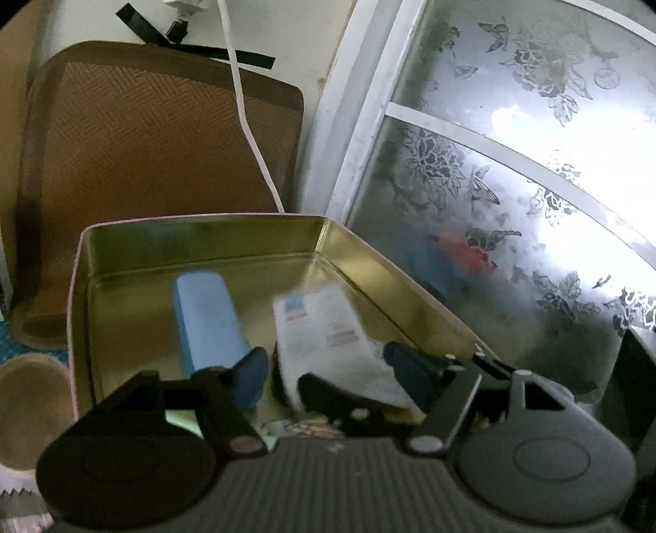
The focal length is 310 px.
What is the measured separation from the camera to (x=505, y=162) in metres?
0.30

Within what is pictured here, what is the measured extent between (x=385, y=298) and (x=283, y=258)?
0.14 m

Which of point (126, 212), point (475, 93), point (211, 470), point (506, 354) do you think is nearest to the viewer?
point (211, 470)

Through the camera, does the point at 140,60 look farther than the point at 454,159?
No

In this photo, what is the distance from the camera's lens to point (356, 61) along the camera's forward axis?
1.148ft

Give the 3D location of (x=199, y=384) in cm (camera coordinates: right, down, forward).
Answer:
(-4.3, 3.1, 8.5)

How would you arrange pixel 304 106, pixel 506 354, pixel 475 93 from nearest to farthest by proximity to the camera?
pixel 475 93
pixel 506 354
pixel 304 106

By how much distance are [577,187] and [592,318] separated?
15.1 cm

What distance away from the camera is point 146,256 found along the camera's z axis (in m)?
0.26

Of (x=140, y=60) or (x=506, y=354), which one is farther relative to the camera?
(x=506, y=354)

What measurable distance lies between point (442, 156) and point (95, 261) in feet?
1.36

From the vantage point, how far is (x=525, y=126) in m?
0.27

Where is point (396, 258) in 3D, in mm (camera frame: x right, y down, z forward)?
(87, -37, 439)

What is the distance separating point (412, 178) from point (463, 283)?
0.16m

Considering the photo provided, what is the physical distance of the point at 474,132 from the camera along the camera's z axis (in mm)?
316

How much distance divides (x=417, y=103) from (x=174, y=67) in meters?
0.31

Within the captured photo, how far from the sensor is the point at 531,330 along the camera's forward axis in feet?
1.05

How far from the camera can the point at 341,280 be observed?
38.2cm

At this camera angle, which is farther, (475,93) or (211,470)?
(475,93)

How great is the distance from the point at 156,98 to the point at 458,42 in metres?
0.37

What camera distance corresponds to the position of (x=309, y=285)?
14.37 inches

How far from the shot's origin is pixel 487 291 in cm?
35.4

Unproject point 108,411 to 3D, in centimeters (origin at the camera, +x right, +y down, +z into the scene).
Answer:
(-6.1, 3.4, 6.0)
